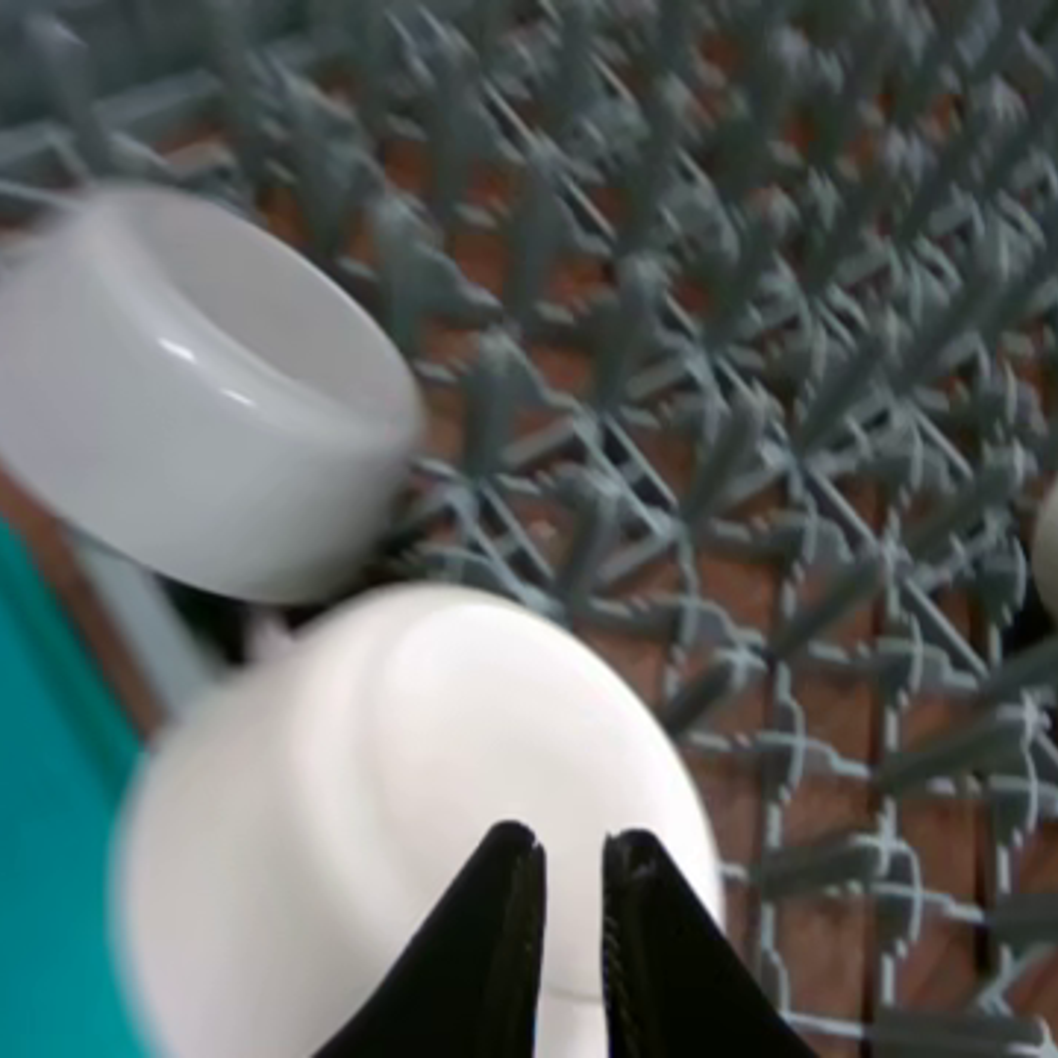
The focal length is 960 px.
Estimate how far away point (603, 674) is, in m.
0.198
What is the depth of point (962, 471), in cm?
35.4
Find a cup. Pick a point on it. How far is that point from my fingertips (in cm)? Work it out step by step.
Where the fingertips would meet: at (566, 869), depth: about 9.5 cm
Cup: at (177, 383), depth: about 19.7 cm
Ahead = object depth - fingertip depth = 19.7 - 9.5 = 10.2 cm
Right of the fingertips: about -8.2 cm
Down from the fingertips: about -6.4 cm
Distance = sqrt(ahead^2 + right^2 + down^2) = sqrt(10.2^2 + (-8.2)^2 + (-6.4)^2) = 14.6 cm
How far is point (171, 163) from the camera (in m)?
0.356
